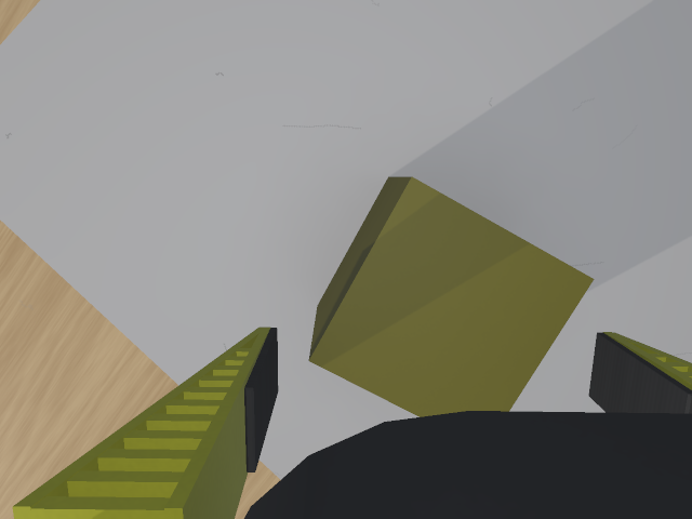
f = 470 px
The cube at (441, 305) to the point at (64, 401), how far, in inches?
5.6
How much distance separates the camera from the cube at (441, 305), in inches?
4.5
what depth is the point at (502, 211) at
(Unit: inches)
6.3
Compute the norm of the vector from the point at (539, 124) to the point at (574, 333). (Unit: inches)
2.9
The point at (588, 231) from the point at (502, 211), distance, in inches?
1.2
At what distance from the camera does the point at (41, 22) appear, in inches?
5.8
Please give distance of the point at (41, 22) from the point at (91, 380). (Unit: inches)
4.7
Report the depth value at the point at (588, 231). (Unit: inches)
6.4
